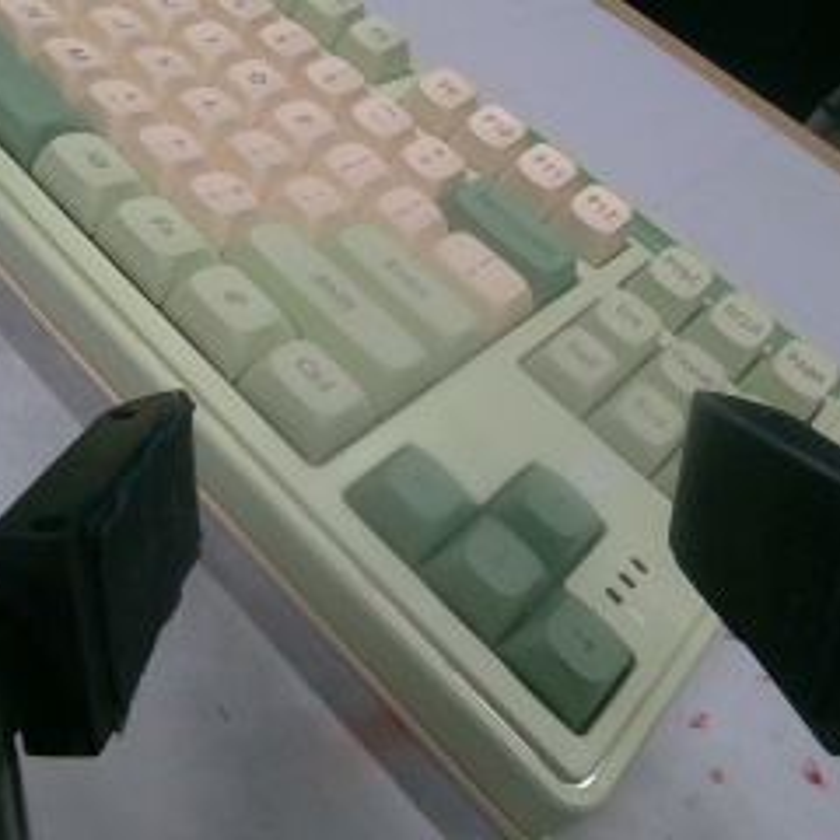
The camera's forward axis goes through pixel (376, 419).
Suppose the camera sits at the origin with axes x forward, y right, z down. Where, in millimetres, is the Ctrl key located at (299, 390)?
[143, -14, -6]
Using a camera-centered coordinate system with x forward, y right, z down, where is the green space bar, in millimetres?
[166, -78, -68]
